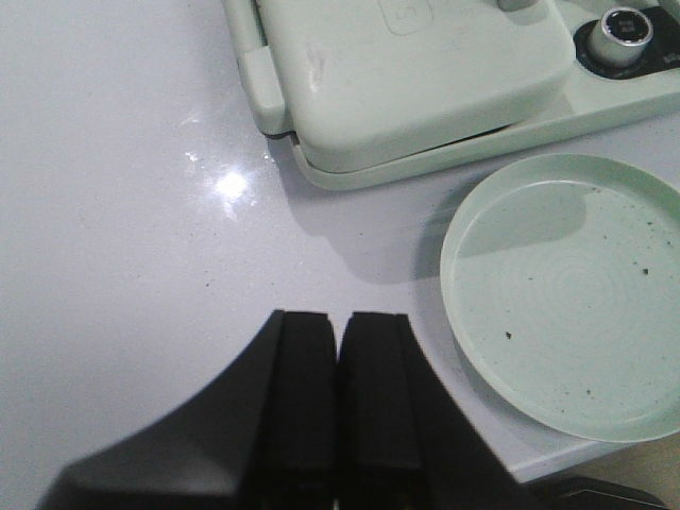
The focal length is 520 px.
Depth of the spot at pixel x=84, y=51 from the viewer? In m, please. Answer: 0.437 m
Need to know if the spot at pixel x=431, y=24 is further from the camera than the spot at pixel x=632, y=232. Answer: No
Would you say the spot at pixel x=436, y=454 or the spot at pixel x=522, y=442 is farther from the camera? Answer: The spot at pixel x=522, y=442
